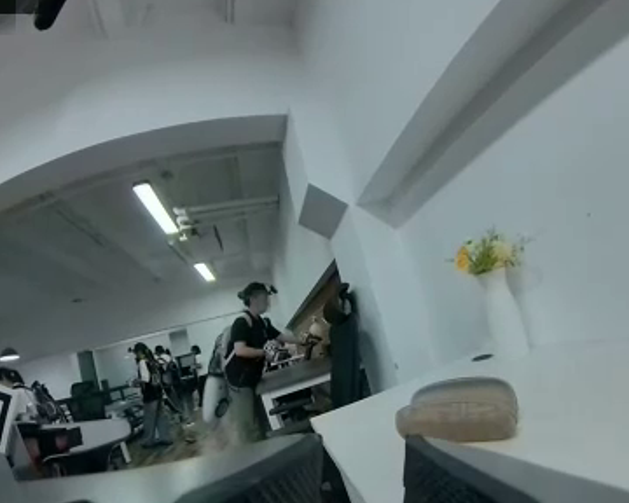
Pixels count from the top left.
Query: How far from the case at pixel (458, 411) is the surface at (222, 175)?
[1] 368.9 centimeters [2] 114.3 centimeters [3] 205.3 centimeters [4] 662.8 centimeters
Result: [1]
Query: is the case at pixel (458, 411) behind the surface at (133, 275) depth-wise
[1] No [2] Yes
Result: [1]
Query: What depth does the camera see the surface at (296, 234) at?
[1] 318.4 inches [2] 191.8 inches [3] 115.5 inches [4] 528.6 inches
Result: [3]
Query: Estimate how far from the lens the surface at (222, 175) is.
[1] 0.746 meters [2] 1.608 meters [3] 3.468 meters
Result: [3]
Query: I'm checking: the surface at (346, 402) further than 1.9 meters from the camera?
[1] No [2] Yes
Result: [1]
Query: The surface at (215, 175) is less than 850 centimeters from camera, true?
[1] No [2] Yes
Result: [2]
